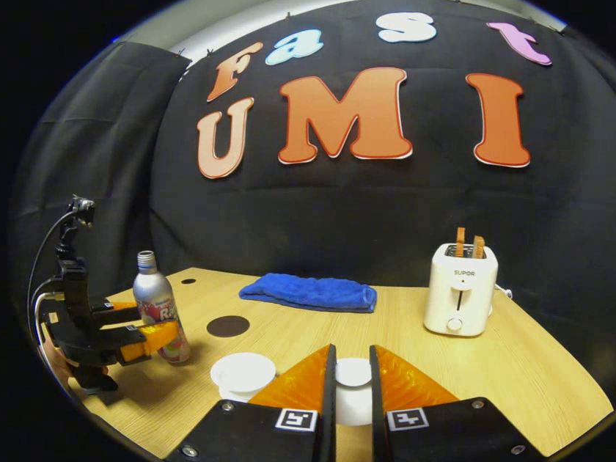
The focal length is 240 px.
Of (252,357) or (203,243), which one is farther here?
(203,243)

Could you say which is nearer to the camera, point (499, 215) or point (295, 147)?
point (499, 215)

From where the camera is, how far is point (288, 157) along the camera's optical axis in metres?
0.653

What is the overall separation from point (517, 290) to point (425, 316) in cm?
33.2

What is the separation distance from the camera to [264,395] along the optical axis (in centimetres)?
8.4

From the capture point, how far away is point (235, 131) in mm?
738

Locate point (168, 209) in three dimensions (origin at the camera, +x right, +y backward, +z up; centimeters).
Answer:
(-65.7, -95.0, 12.2)

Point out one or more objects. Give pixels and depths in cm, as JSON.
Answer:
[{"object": "lid", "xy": [353, 372], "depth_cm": 10.7}]

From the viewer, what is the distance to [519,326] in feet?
0.897

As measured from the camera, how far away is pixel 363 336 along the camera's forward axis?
0.389 metres

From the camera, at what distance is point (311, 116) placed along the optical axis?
23.41 inches

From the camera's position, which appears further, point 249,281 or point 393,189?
point 249,281

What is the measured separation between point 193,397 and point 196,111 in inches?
43.77

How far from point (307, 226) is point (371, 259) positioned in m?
0.207

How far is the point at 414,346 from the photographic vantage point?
32.2 cm

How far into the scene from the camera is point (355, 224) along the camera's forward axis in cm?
60.2

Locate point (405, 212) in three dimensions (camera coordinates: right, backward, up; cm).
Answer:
(23.4, -53.4, 5.4)

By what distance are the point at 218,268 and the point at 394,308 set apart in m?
0.663
